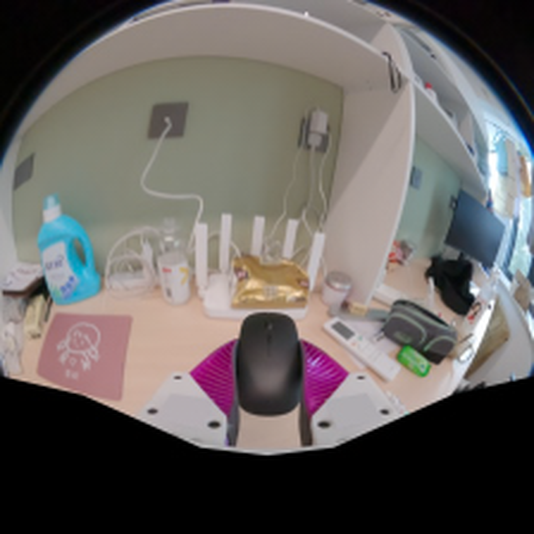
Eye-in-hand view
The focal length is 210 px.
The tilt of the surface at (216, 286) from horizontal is 2°.
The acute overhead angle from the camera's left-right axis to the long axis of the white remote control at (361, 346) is 53°.
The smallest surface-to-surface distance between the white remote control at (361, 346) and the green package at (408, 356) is 0.027 m.
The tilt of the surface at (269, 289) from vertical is 36°.
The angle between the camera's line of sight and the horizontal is 29°.
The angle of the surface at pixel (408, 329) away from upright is 2°.
